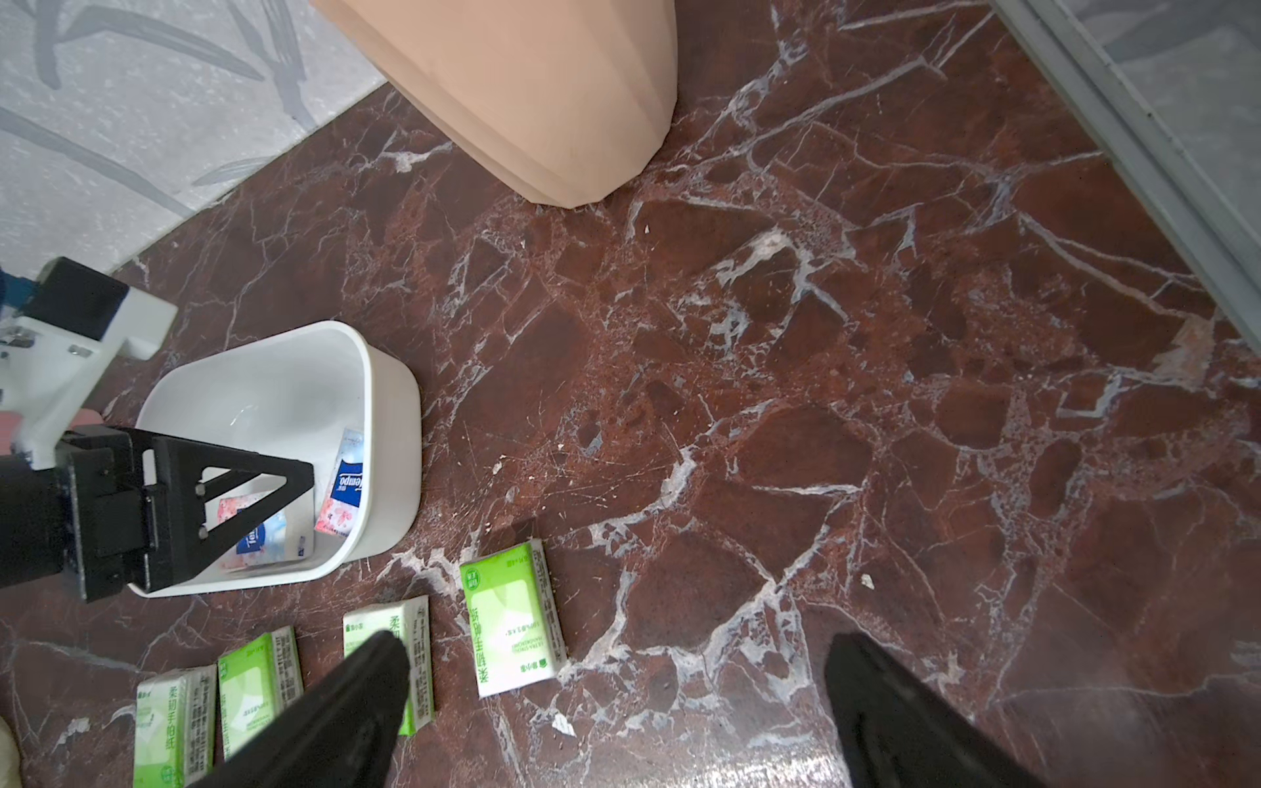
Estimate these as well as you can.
<question>What gripper opening do I need for the box at <519, 647>? I need it in cm.</question>
<answer>5.3 cm</answer>
<question>Estimate how far from the lens the box at <519, 647> is. I need it in cm.</question>
<answer>26.5 cm</answer>
